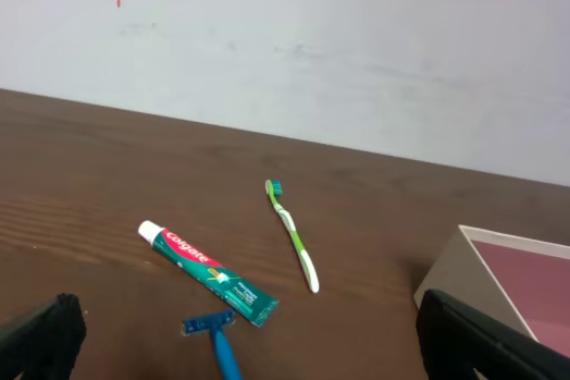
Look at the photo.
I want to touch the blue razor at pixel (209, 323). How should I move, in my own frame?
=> 0.026 m left; 0.149 m down; 0.131 m forward
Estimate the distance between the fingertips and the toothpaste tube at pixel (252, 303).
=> 0.207 m
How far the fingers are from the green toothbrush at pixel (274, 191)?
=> 0.356 m
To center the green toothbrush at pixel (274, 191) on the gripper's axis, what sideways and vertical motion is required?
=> 0.040 m right; 0.132 m down
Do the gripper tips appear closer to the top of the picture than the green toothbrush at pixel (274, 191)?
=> no
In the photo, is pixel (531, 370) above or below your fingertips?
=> below
